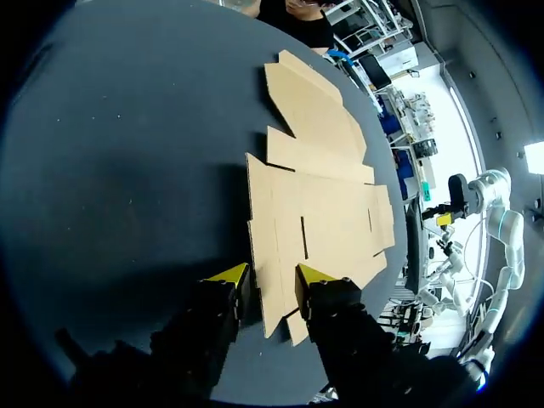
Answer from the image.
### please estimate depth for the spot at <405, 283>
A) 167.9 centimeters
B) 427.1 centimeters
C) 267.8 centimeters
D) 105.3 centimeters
D)

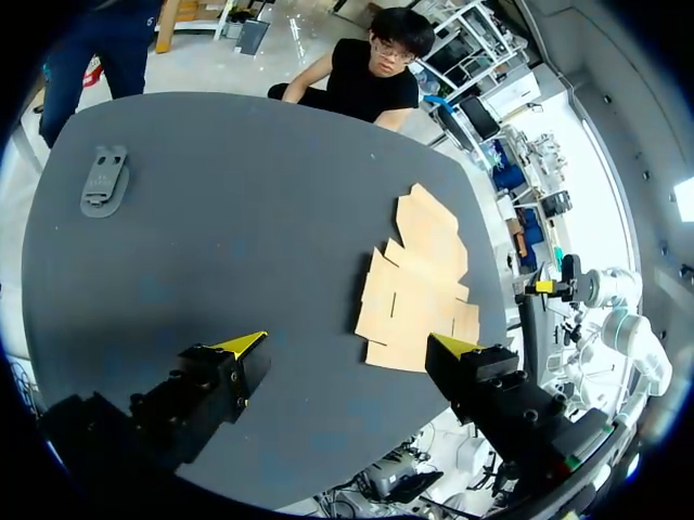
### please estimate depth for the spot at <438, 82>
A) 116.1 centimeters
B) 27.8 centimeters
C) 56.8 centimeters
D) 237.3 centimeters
D)

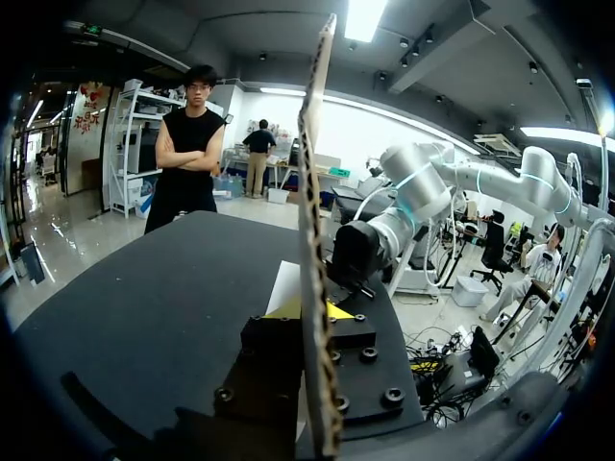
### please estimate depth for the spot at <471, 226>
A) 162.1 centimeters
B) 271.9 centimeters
A)

